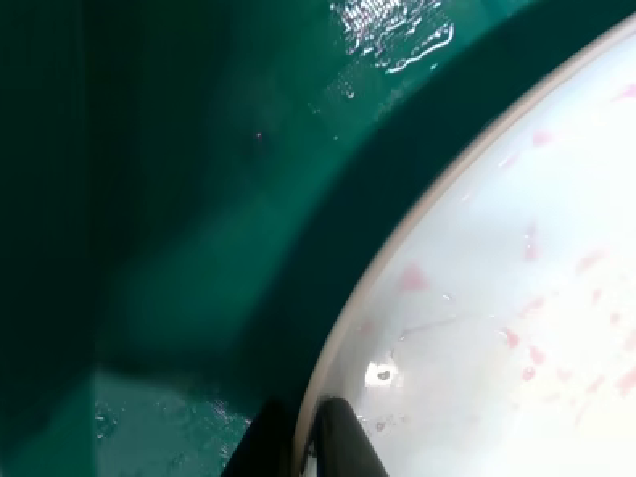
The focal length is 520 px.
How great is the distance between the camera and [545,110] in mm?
83

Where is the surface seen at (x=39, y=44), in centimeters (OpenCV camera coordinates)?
(-3.8, -2.7, 7.0)

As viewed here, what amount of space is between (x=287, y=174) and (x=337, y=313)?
0.03 m

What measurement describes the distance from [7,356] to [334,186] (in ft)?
0.20

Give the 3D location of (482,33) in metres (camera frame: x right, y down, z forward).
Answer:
(0.024, -0.031, 0.078)

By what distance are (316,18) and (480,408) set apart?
7.6 cm

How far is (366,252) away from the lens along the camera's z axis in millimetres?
89

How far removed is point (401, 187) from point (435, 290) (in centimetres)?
1.9

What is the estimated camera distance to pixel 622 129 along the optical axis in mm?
86

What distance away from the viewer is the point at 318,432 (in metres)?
0.09

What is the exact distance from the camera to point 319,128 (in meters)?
0.08

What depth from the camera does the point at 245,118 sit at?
0.256 ft

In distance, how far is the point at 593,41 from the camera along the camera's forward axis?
81 millimetres

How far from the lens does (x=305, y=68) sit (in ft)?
0.25

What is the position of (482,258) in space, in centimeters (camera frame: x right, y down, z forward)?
(2.8, 0.3, 9.0)

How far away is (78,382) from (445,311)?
65 millimetres

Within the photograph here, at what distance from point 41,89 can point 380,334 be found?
0.07 m

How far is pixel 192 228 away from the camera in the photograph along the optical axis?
0.08 meters
